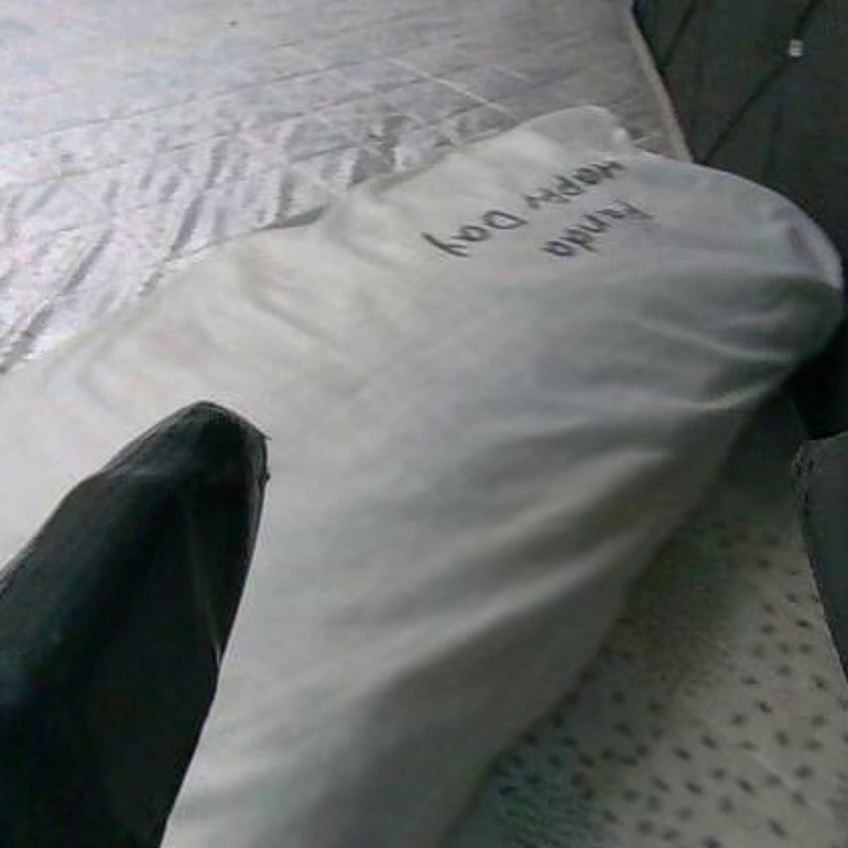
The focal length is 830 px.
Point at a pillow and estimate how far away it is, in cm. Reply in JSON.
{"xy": [429, 427], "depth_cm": 36.4}
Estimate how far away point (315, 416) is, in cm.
35.9
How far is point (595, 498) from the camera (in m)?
0.38
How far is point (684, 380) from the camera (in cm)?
44.2
